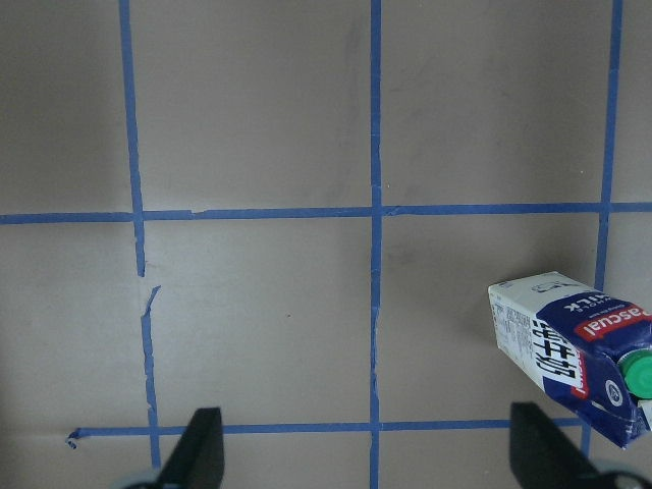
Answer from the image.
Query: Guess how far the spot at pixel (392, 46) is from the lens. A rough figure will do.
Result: 18 in
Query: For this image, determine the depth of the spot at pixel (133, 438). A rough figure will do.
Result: 21 in
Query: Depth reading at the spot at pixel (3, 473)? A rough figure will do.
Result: 21 in
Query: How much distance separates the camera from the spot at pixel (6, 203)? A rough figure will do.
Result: 19 in
